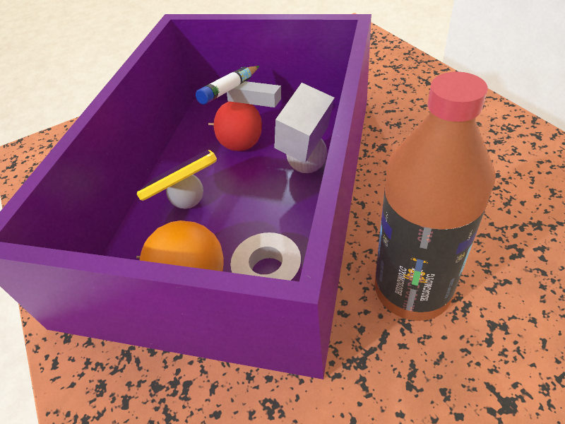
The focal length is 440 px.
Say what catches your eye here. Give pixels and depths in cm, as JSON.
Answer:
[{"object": "ball", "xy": [186, 192], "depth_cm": 46.2}, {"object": "marker", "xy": [224, 84], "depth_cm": 48.1}, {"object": "block", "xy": [256, 94], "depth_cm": 49.7}]

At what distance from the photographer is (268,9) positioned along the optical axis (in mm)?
2694

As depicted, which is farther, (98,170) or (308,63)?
(308,63)

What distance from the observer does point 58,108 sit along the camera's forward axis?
7.170ft

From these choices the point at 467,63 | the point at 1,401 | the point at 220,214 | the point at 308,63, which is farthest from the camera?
the point at 1,401

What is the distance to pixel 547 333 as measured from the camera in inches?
14.14

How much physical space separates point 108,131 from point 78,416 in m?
0.264

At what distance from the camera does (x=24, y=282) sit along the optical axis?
335 mm

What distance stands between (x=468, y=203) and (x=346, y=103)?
166 millimetres

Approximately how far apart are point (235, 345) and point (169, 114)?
0.342 metres

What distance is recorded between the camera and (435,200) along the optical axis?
0.884 ft

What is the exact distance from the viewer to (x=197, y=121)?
59.7cm

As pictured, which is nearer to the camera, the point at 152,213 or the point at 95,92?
the point at 152,213

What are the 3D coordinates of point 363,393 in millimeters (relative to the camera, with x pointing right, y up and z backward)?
(63, -142, -342)

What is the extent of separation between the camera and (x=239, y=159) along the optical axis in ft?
1.761

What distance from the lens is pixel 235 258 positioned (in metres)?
0.414

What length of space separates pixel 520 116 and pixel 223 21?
15.14 inches

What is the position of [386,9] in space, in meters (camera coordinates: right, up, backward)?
(0.604, 1.172, -2.538)
